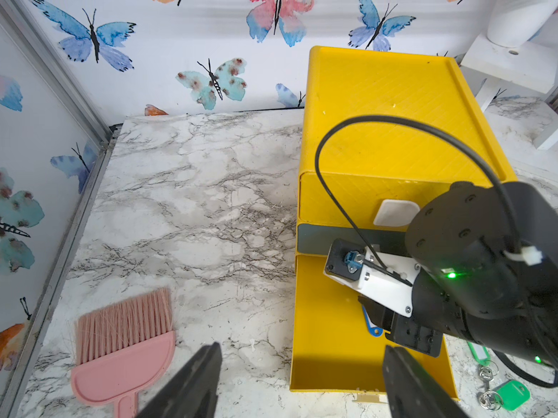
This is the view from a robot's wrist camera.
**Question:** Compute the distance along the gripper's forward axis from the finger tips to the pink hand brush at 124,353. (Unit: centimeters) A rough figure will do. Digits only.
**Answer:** 14

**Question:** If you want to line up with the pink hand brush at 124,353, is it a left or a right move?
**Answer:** left

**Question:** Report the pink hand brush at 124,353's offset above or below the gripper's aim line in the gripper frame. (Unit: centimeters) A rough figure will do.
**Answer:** 20 down

